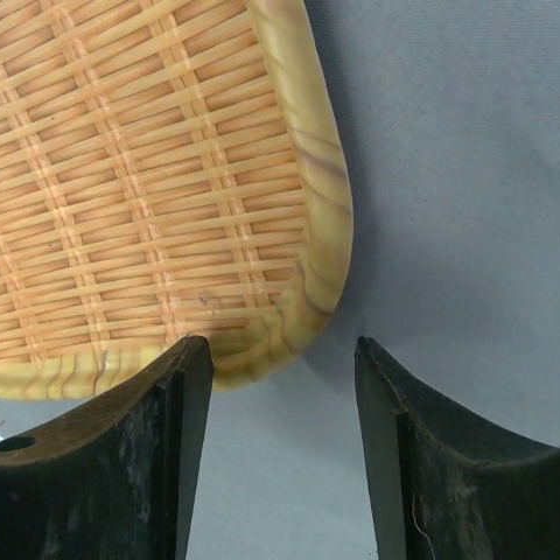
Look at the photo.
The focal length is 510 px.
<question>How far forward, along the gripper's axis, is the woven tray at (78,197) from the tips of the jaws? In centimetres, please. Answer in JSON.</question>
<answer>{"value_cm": 3.6}</answer>
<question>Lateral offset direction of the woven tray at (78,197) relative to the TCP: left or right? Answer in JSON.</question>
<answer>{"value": "left"}</answer>
